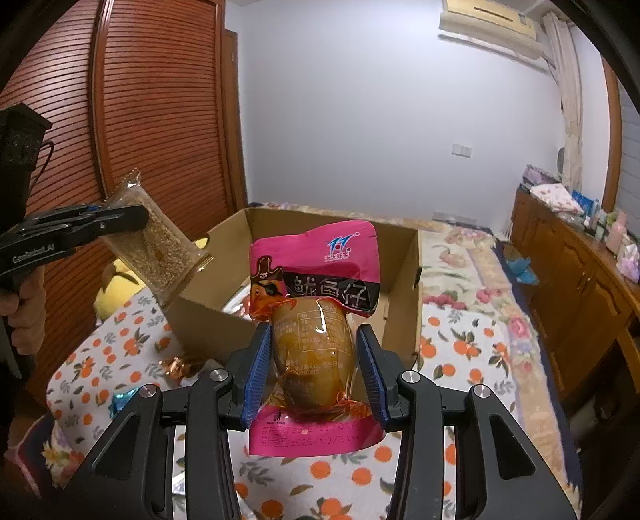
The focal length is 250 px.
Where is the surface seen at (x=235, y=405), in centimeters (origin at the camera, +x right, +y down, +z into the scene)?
(-2.5, 4.5, 6.7)

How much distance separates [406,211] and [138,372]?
2.142 metres

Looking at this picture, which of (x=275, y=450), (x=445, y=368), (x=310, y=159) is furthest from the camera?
(x=310, y=159)

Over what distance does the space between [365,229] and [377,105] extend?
1.995 meters

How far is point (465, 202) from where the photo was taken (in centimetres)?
177.4

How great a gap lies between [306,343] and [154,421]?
6.3cm

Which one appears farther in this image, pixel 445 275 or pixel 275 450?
pixel 445 275

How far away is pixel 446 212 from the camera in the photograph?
188.7cm

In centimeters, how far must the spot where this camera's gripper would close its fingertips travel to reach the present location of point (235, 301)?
30.3

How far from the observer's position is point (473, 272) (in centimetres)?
91.7

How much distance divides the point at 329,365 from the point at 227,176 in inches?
53.48

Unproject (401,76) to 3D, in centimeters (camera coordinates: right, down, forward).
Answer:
(67.8, -146.3, 140.0)

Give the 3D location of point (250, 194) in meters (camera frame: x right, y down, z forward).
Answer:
(-0.635, -0.720, 2.371)

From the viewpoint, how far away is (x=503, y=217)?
169.1 centimetres

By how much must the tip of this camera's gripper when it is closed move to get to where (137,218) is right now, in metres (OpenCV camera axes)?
(-0.133, -0.072, 0.019)

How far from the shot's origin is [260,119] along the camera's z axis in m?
1.937

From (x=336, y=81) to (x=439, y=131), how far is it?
91.6cm

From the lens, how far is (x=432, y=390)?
0.217 feet

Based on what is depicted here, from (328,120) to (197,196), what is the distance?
4.329 feet

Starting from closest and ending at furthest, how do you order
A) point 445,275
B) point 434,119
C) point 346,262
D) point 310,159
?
1. point 346,262
2. point 445,275
3. point 434,119
4. point 310,159

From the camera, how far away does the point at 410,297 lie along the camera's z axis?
257 mm

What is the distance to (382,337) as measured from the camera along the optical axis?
0.331 meters

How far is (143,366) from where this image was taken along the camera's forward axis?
0.910 feet

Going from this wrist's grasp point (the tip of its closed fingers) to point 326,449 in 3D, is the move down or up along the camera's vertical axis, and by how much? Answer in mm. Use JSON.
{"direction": "down", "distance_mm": 33}

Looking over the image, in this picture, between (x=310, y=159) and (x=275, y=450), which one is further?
(x=310, y=159)

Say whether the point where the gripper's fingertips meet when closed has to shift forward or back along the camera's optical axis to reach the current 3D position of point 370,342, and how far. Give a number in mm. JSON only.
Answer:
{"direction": "back", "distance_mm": 32}

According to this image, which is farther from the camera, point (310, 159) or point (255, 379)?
point (310, 159)
